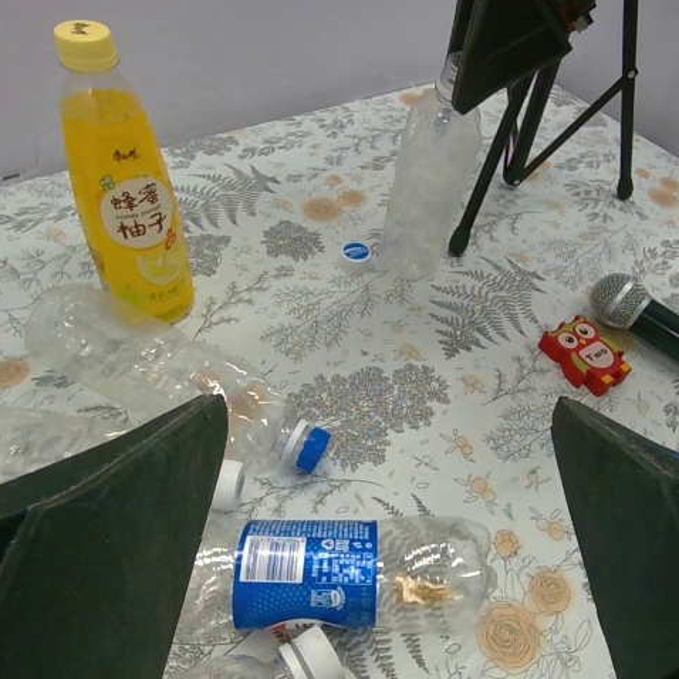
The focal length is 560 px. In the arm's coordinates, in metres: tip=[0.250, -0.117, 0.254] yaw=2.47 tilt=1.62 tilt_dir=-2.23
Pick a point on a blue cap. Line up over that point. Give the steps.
Blue cap: at (316, 445)
Spot straight below the gripper: (343, 626)
Error right in the image ≈ -0.025 m
Error up in the image ≈ 0.114 m
Image right, in the arm's axes = (cos(yaw), sin(yaw)) = (cos(2.47), sin(2.47)) = (-0.783, 0.622)
Image up, in the arm's axes = (-sin(yaw), cos(yaw)) = (-0.622, -0.783)
Move = error right × image right + error up × image up = -0.025 × (-0.783, 0.622) + 0.114 × (-0.622, -0.783) = (-0.051, -0.105) m
Goal = tip + move = (0.250, -0.117) + (-0.051, -0.105) = (0.199, -0.222) m
Length of the move = √((-0.051)² + (-0.105)²) = 0.117 m
Lined up already (within 0.02 m)? 0.117 ≥ 0.02, so no
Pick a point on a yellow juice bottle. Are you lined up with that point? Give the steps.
Yellow juice bottle: at (129, 216)
Spot straight below the gripper: (343, 626)
Error right in the image ≈ -0.165 m
Error up in the image ≈ 0.225 m
Image right, in the arm's axes = (cos(yaw), sin(yaw)) = (cos(2.47), sin(2.47)) = (-0.783, 0.622)
Image up, in the arm's axes = (-sin(yaw), cos(yaw)) = (-0.622, -0.783)
Move = error right × image right + error up × image up = -0.165 × (-0.783, 0.622) + 0.225 × (-0.622, -0.783) = (-0.011, -0.279) m
Goal = tip + move = (0.250, -0.117) + (-0.011, -0.279) = (0.239, -0.396) m
Length of the move = √((-0.011)² + (-0.279)²) = 0.279 m
Lined up (within 0.02 m)? 0.279 ≥ 0.02, so no
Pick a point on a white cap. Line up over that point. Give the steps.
White cap: at (230, 479)
Spot straight below the gripper: (343, 626)
Error right in the image ≈ -0.074 m
Error up in the image ≈ 0.077 m
Image right, in the arm's axes = (cos(yaw), sin(yaw)) = (cos(2.47), sin(2.47)) = (-0.783, 0.622)
Image up, in the arm's axes = (-sin(yaw), cos(yaw)) = (-0.622, -0.783)
Move = error right × image right + error up × image up = -0.074 × (-0.783, 0.622) + 0.077 × (-0.622, -0.783) = (0.010, -0.106) m
Goal = tip + move = (0.250, -0.117) + (0.010, -0.106) = (0.260, -0.223) m
Length of the move = √(0.010² + (-0.106)²) = 0.106 m
Lined up already (within 0.02 m)? 0.106 ≥ 0.02, so no
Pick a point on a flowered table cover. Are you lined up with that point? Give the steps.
Flowered table cover: at (429, 379)
Spot straight below the gripper: (343, 626)
Error right in the image ≈ 0.059 m
Error up in the image ≈ 0.201 m
Image right, in the arm's axes = (cos(yaw), sin(yaw)) = (cos(2.47), sin(2.47)) = (-0.783, 0.622)
Image up, in the arm's axes = (-sin(yaw), cos(yaw)) = (-0.622, -0.783)
Move = error right × image right + error up × image up = 0.059 × (-0.783, 0.622) + 0.201 × (-0.622, -0.783) = (-0.171, -0.121) m
Goal = tip + move = (0.250, -0.117) + (-0.171, -0.121) = (0.079, -0.238) m
Length of the move = √((-0.171)² + (-0.121)²) = 0.209 m
Lined up (within 0.02 m)? 0.209 ≥ 0.02, so no
